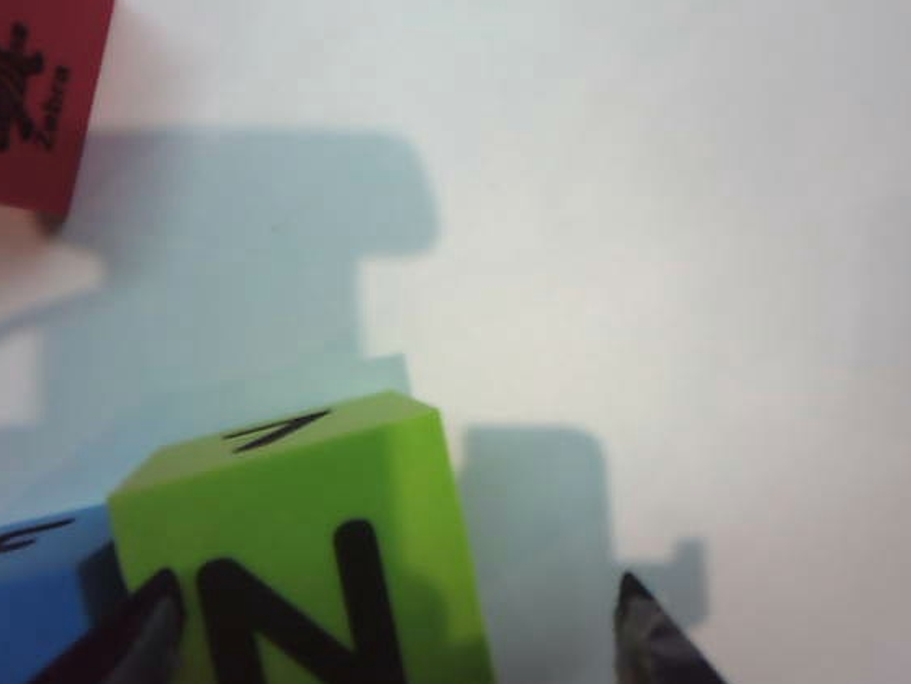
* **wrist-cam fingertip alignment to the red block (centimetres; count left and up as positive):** (7.2, 6.0)
